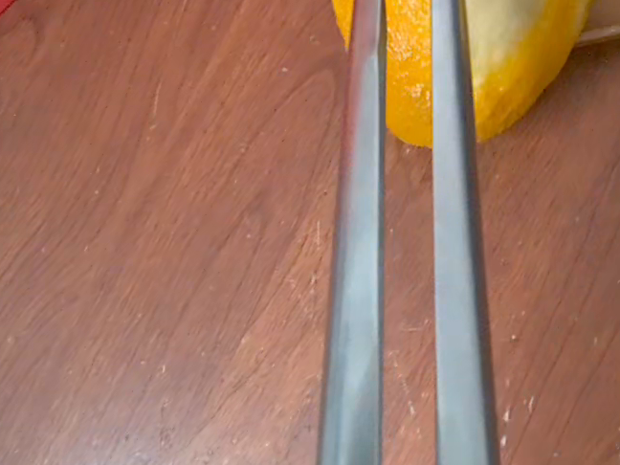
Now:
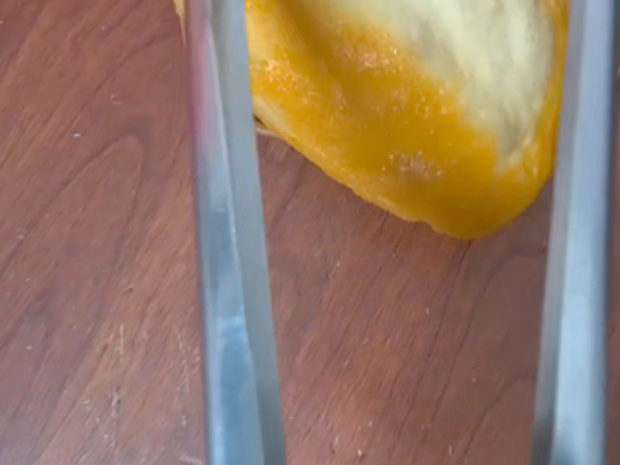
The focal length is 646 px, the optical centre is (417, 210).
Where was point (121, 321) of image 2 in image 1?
[320, 219]
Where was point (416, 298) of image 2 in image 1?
[567, 207]
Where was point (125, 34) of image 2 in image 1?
out of view
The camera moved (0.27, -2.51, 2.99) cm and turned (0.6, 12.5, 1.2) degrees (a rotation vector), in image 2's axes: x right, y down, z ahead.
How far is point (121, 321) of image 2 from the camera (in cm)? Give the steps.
In image 1: (320, 219)
Lens distortion: small, but non-square pixels can throw off triangulation
Depth by eye ≈ 19.7 cm
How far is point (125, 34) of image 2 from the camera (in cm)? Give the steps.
In image 1: out of view, so can't triangulate
Depth by eye ≈ 21.5 cm
